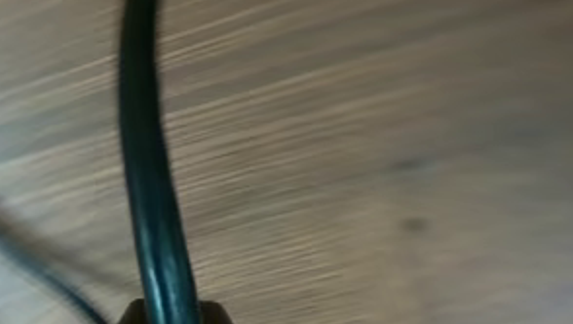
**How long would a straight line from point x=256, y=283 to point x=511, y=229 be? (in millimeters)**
Looks like 87 mm.

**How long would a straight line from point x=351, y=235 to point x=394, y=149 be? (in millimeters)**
Looks like 32 mm.

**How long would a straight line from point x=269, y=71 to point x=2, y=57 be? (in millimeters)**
Looks like 93 mm.

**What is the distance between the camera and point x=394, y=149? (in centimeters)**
It's roughly 22.1 cm from the lens.

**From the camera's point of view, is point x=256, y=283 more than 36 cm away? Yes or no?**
no

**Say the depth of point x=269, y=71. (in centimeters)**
Somewhere near 21.5 cm.

